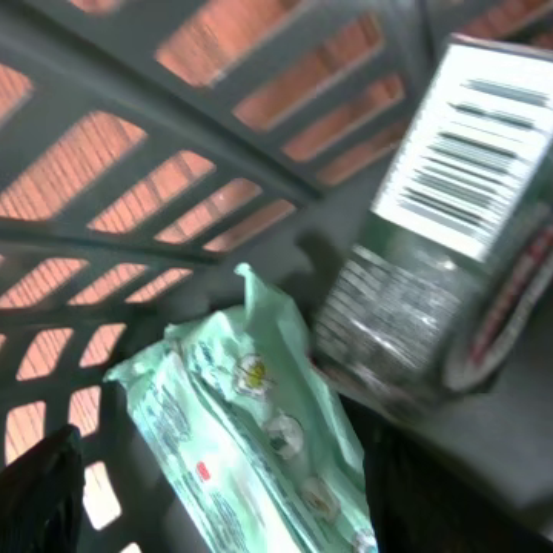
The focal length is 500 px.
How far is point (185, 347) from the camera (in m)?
0.136
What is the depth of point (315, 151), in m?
0.111
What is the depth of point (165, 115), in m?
0.074
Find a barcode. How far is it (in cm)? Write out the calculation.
Position in the image: (503, 94)
Opposite edges: (432, 239), (521, 55)
Span in pixels = √((521 − 432)² + (239 − 55)²) = 204 px
True span ≈ 3.1 cm
Distance = focal length × true span ÷ span in pixels = 500 × 3.1 ÷ 204 = 7.6 cm
